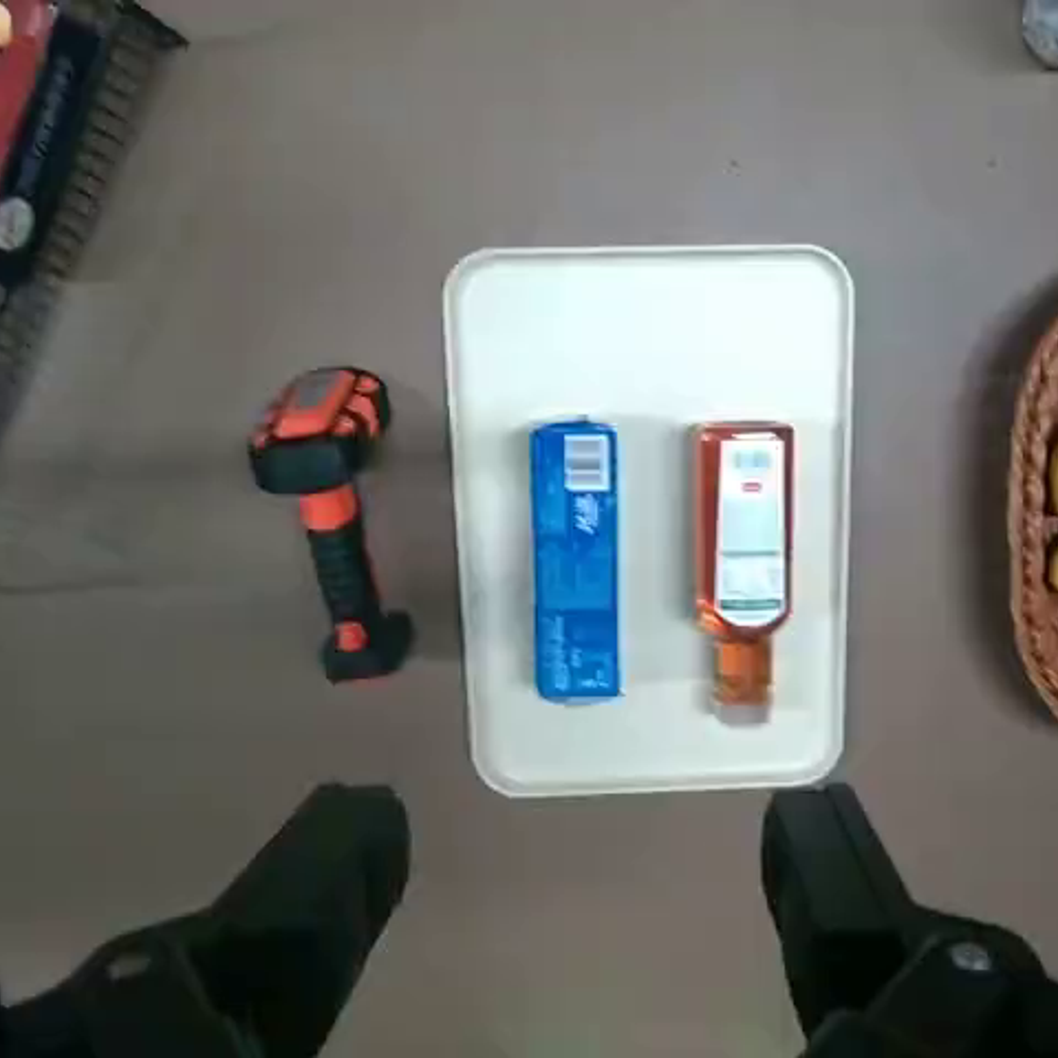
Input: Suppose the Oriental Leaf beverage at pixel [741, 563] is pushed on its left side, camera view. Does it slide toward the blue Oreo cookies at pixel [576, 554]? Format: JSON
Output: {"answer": "no"}
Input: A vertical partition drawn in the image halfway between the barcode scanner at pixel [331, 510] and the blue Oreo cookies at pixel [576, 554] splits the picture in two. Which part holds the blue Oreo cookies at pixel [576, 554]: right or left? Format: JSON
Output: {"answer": "right"}
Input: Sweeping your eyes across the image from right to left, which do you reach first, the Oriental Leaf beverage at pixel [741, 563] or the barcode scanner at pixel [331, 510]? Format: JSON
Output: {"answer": "the Oriental Leaf beverage"}
